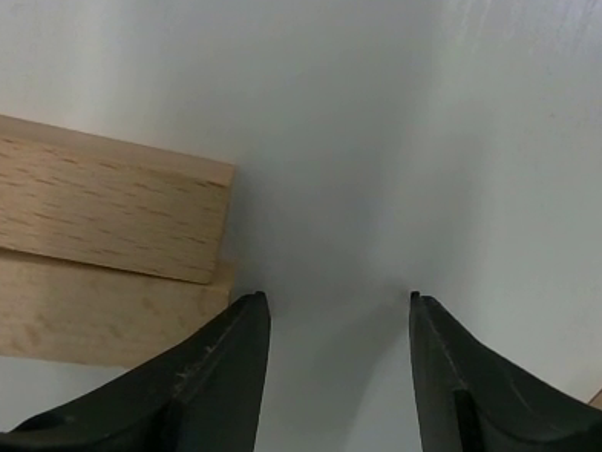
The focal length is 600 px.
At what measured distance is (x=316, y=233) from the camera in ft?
0.473

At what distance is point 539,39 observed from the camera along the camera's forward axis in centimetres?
12.6

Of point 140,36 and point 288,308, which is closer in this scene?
point 140,36

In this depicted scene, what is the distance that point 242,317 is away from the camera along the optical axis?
0.413ft

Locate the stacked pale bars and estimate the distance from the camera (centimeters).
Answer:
(37, 181), 12.6 centimeters

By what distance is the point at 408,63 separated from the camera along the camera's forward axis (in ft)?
0.421

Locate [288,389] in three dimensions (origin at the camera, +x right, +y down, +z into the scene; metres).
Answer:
(-0.003, 0.044, 0.162)

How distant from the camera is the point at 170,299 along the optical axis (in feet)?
0.448

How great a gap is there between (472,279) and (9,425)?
0.419 ft

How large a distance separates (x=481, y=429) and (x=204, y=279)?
0.082 metres

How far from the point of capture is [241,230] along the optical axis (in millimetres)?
144

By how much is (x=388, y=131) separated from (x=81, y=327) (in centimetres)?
8.1

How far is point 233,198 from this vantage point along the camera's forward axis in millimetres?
141

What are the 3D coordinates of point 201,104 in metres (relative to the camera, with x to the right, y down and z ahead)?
(-0.021, -0.026, 0.132)

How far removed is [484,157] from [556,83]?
2.3cm

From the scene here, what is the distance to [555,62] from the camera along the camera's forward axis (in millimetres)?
128

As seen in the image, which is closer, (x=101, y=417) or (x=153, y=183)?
(x=101, y=417)
